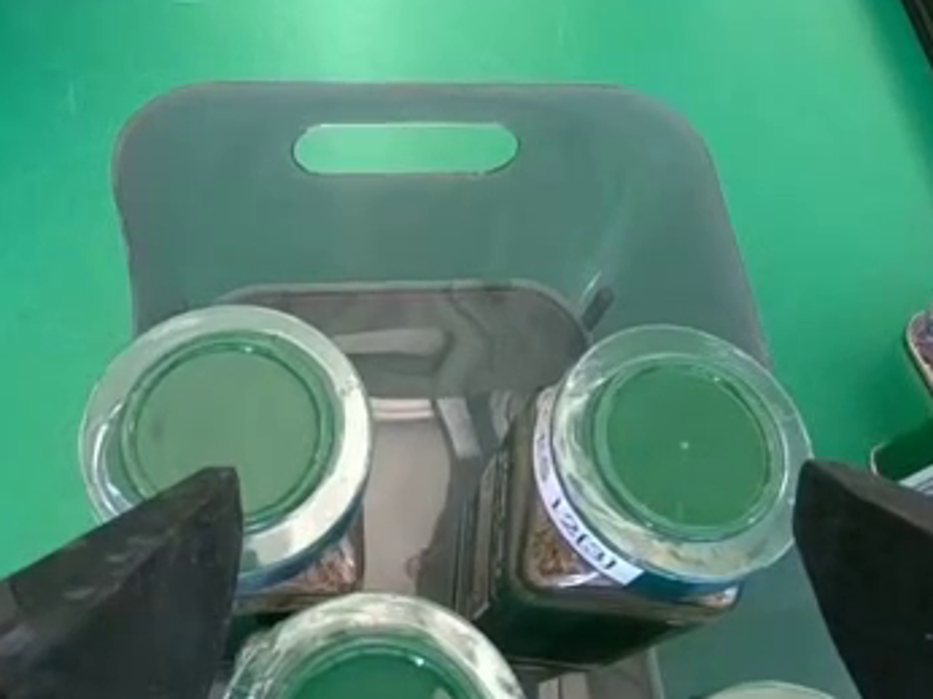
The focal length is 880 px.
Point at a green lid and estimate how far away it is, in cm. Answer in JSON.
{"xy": [227, 406], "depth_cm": 13.6}
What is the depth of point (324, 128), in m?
0.222
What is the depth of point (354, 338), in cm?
26.7
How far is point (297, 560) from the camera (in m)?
0.130
